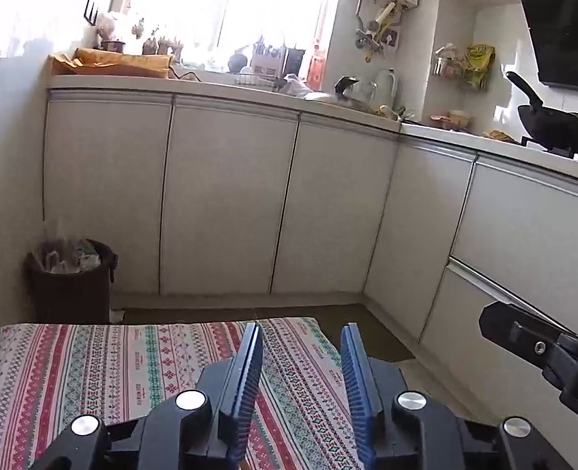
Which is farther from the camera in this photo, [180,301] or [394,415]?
[180,301]

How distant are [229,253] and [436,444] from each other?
1.124m

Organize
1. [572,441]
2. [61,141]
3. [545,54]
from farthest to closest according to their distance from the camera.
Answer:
[545,54], [61,141], [572,441]

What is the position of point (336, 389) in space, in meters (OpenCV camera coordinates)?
(0.075, 0.244, 0.517)

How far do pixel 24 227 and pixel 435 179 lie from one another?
1226mm

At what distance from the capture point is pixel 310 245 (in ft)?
4.127

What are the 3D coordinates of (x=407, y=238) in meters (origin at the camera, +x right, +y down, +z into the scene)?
(0.408, 0.010, 1.173)

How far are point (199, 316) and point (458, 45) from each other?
168.0cm

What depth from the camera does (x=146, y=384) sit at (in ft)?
1.467

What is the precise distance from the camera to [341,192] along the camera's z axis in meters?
1.220

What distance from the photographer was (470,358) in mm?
872

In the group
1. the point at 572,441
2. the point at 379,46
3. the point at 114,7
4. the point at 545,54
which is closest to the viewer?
the point at 572,441

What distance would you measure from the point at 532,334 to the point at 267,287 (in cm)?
116.7

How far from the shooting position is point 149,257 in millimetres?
1069

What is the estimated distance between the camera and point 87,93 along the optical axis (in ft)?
2.732

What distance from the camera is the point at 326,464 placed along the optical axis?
1.225 feet

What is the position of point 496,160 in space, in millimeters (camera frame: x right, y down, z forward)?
(557, -209, 821)

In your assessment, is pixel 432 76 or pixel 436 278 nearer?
pixel 436 278

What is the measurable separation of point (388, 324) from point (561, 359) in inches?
49.29

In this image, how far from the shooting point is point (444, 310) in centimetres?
98.8

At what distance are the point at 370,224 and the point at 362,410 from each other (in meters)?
1.271

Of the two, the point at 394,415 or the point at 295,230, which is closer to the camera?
the point at 394,415

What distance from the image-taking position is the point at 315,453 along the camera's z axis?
39.0 centimetres
